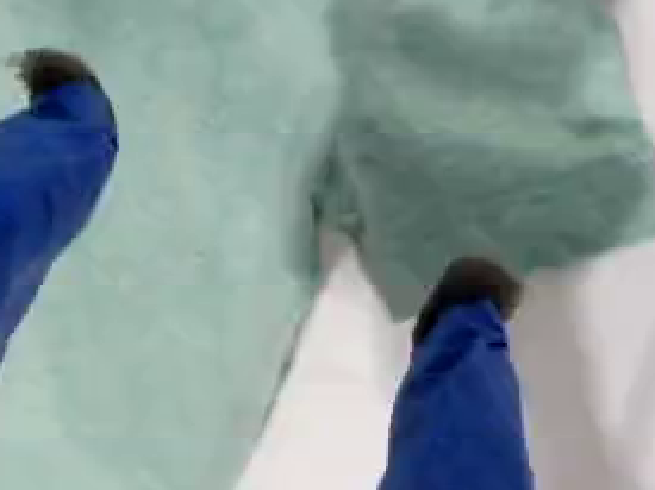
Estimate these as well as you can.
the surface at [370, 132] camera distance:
28.7 cm
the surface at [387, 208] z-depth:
29.0 cm
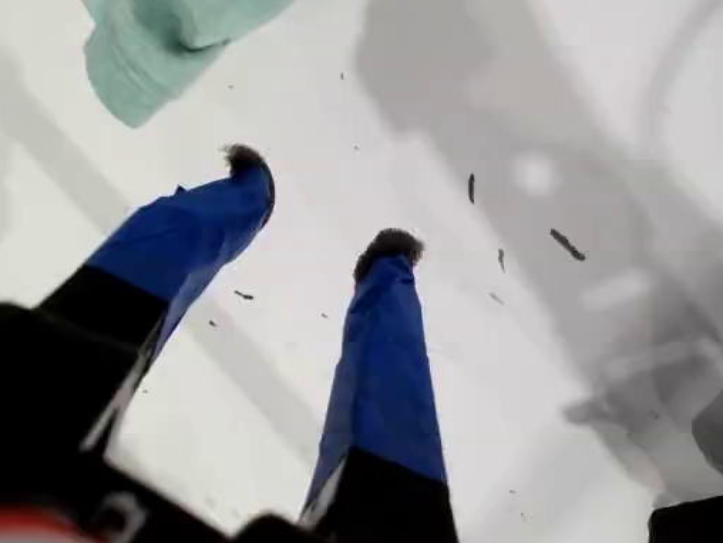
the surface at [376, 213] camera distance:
26.7 cm
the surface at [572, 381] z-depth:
25.9 cm
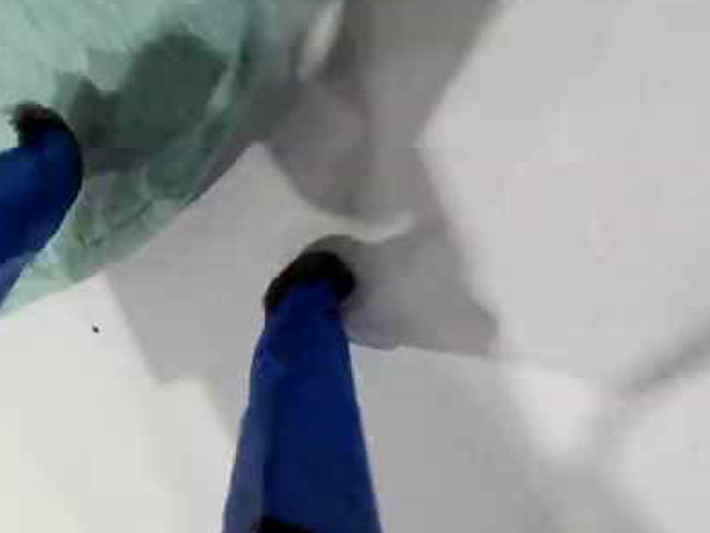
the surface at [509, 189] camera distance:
12.2 cm
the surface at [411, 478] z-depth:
14.9 cm
